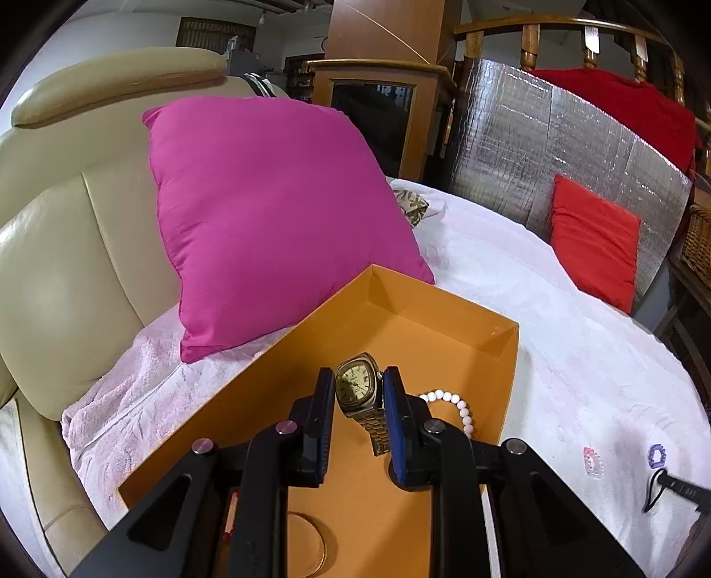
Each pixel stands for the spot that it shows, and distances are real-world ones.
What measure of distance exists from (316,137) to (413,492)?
414 millimetres

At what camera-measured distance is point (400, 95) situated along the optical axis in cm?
62.4

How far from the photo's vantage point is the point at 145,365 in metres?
0.237

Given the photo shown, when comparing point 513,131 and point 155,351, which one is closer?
point 155,351

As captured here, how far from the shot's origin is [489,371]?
29.1cm

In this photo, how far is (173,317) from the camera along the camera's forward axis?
0.290 metres

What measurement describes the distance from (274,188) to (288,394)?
0.213 metres

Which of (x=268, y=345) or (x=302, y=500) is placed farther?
(x=268, y=345)

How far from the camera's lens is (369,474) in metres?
0.194

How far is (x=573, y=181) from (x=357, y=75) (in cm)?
81.3

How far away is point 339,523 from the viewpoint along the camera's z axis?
158 mm

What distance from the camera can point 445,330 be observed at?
1.091 ft

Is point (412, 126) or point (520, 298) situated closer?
point (520, 298)

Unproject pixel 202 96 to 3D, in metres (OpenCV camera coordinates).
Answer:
(-0.212, -0.290, 0.251)

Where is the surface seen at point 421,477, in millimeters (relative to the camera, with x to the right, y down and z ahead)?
(18, 47, 63)

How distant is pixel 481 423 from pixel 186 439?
0.263 m

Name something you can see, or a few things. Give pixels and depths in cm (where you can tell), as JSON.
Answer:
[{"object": "silver foil panel", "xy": [555, 147], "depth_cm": 63.3}, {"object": "magenta cushion", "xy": [276, 222], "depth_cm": 26.3}, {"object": "gold watch", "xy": [356, 389], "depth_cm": 11.9}, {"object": "gold bangle", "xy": [311, 547]}, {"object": "orange box", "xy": [445, 303], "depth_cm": 31.6}, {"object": "white bead bracelet", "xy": [462, 411]}]

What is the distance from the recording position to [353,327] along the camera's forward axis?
13.08 inches
